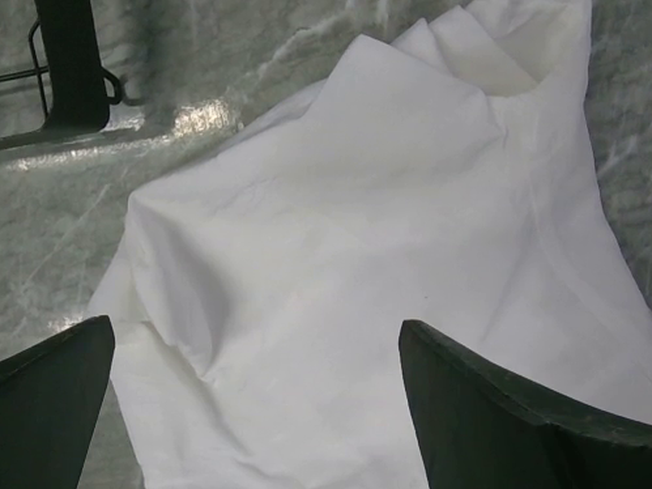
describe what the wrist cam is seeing A wrinkled white cloth lies on a grey-green marbled surface, with two dark gripper fingers at the bottom and a black object with thin wire loops at the top left.
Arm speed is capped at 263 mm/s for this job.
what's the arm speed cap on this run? The arm speed cap is 263 mm/s.
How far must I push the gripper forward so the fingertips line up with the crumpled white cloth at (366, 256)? 3.4 inches
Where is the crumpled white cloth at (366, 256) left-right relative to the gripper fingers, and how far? right 2.0 inches
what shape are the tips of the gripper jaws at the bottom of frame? Tapered, with rounded points
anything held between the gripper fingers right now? No, the fingers are open with nothing gripped between them.
